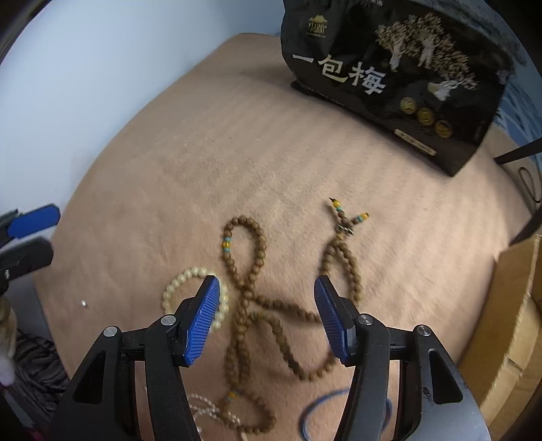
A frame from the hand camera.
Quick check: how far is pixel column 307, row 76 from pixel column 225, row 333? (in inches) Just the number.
10.8

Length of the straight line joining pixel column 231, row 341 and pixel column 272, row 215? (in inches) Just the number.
4.1

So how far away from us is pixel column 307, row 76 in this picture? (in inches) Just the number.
7.7

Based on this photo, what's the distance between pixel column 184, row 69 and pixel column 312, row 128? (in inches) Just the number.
13.4

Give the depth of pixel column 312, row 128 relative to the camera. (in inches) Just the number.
7.7

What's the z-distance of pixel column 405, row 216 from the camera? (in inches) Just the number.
5.7

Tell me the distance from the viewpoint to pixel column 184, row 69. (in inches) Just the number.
12.6

